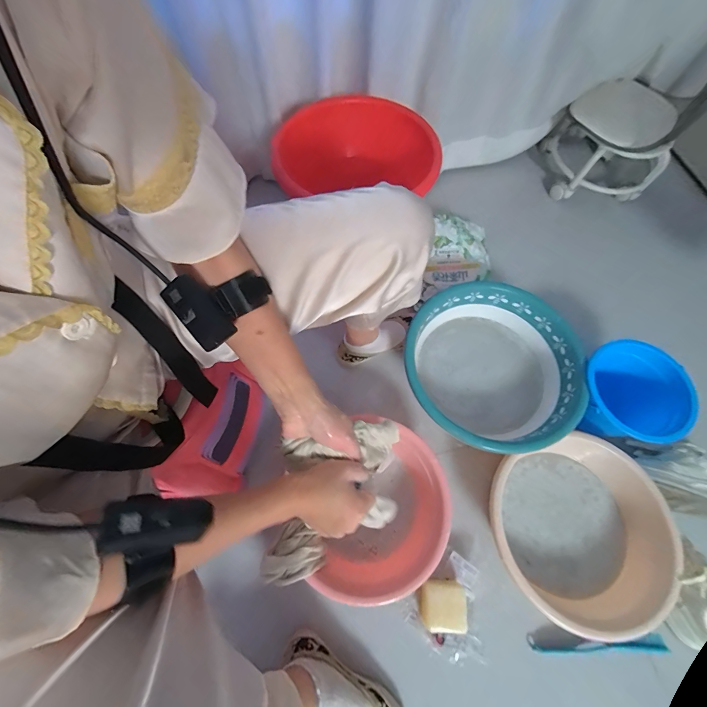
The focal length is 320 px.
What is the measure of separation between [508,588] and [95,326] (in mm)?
789

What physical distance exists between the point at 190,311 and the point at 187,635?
27.8 centimetres

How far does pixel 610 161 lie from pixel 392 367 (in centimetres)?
101.8

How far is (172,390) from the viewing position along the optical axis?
0.450 meters

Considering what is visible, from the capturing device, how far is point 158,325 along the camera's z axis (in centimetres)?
35.1

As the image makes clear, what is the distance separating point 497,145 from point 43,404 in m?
1.161

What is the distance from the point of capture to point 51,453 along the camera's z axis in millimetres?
267

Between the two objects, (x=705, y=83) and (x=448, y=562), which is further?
(x=705, y=83)

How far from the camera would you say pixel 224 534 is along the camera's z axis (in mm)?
293

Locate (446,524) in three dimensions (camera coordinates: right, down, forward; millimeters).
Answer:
(163, 301, 565)

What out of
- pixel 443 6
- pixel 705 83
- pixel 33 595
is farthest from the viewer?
pixel 705 83

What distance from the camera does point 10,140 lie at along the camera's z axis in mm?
139

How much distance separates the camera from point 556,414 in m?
0.650

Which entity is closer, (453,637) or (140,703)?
(140,703)

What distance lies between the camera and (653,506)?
0.600 m

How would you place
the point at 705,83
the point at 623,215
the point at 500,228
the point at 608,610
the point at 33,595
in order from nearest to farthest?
the point at 33,595 < the point at 608,610 < the point at 705,83 < the point at 623,215 < the point at 500,228

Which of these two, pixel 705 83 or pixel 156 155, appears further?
pixel 705 83

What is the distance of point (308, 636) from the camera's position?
570 mm

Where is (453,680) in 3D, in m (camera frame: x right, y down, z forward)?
(0.175, 0.573, 0.558)

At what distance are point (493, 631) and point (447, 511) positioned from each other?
0.257 meters

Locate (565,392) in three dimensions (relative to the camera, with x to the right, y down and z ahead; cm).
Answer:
(43.9, 8.2, 67.1)

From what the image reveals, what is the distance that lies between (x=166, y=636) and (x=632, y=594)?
71.1 cm

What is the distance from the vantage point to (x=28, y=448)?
0.200 m
